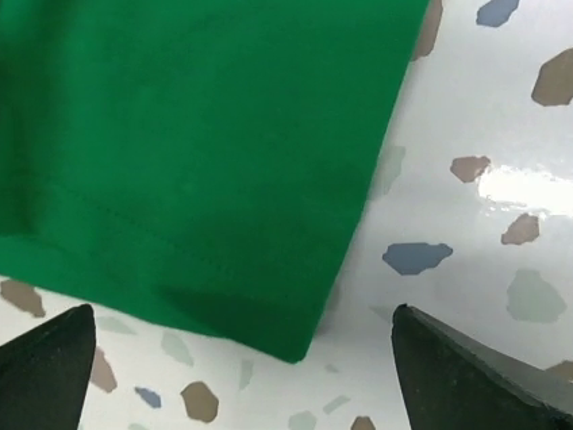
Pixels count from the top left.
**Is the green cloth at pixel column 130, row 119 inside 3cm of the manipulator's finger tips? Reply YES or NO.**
NO.

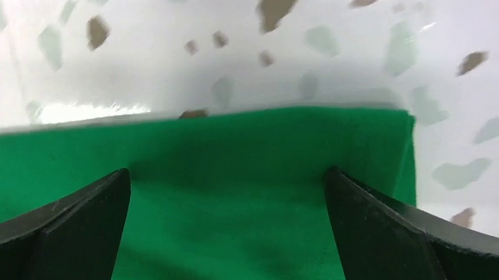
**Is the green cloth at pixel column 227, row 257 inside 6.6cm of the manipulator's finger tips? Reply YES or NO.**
YES.

